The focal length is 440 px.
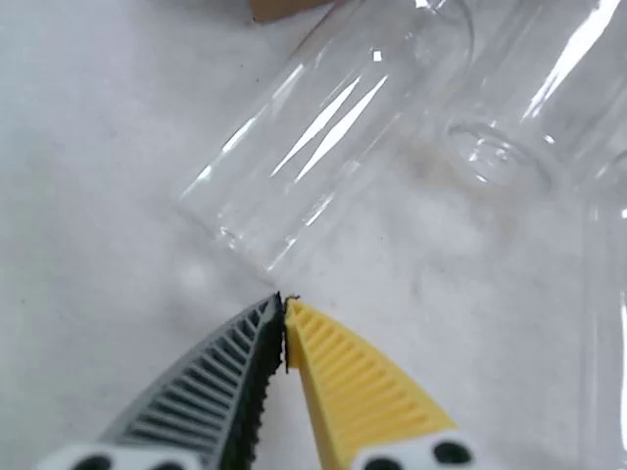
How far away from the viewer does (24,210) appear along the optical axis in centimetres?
16.0

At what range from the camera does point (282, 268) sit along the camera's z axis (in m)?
0.144

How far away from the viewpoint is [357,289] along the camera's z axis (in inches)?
5.48

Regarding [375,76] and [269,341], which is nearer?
[269,341]

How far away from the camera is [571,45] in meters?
0.143

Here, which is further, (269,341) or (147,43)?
(147,43)

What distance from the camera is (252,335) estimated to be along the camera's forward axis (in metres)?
0.110

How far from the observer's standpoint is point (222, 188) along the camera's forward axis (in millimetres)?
151

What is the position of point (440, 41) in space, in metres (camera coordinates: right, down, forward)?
(0.042, -0.065, 0.149)

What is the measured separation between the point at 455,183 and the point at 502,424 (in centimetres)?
7.3

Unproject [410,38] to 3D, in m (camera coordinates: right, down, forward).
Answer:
(0.032, -0.067, 0.150)

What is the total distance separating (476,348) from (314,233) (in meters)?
0.060

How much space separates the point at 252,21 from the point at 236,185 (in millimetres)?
61

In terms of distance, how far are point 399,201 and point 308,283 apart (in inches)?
1.55

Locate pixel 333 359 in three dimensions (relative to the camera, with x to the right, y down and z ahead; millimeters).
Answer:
(4, 29, 104)

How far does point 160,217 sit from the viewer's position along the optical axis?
15.3cm

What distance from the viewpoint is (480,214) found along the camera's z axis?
138 millimetres

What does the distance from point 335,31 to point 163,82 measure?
0.064 meters

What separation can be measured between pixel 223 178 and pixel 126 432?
0.090m

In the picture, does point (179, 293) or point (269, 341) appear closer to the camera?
point (269, 341)

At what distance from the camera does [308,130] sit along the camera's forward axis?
5.90 inches
